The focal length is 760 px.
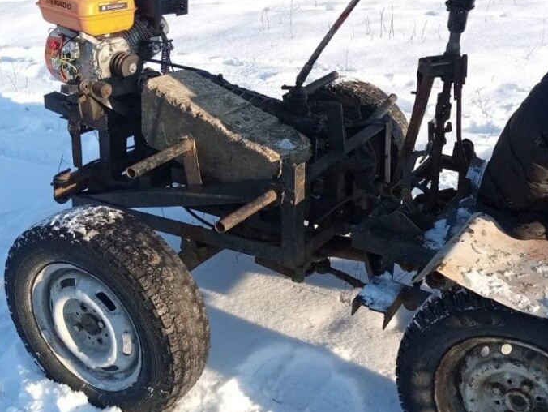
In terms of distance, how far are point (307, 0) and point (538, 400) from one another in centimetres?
614

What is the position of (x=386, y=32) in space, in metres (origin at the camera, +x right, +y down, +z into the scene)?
(0.99, -1.54, 6.63)

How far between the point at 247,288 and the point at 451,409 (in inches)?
53.7

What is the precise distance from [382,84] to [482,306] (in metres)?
3.55

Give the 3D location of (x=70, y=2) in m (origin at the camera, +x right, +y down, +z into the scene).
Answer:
(-0.75, -0.75, 2.90)

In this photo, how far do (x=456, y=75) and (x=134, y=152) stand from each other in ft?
4.79

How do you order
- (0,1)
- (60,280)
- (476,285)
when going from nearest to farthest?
1. (476,285)
2. (60,280)
3. (0,1)

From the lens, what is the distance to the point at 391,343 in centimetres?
306

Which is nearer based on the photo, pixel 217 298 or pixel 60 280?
pixel 60 280

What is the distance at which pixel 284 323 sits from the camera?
3.25 metres

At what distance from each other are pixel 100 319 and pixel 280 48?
158 inches

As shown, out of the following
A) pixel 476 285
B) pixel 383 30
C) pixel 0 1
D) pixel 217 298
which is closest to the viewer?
pixel 476 285

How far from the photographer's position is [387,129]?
314cm

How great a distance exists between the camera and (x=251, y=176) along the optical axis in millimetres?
2668

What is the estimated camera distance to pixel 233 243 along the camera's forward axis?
9.22 feet

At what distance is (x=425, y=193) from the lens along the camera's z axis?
2861mm

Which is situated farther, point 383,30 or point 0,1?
point 0,1

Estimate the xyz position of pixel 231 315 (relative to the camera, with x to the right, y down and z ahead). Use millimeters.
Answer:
(-182, 478, 3335)

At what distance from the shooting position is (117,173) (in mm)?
3234

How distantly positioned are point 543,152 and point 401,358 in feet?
2.50

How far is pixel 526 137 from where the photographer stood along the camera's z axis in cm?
213

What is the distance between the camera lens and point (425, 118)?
4750 mm

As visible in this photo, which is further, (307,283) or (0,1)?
(0,1)
